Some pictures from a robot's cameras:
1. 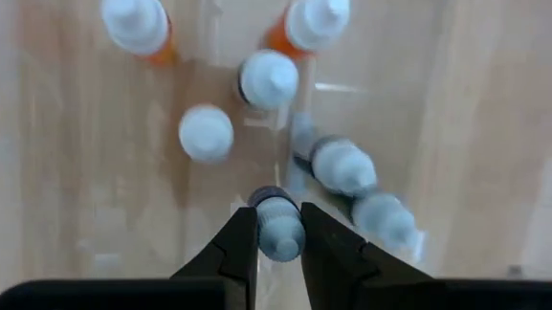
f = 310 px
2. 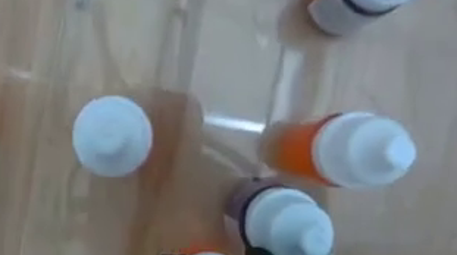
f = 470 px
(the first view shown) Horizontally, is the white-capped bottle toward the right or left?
left
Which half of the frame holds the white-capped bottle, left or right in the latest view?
left
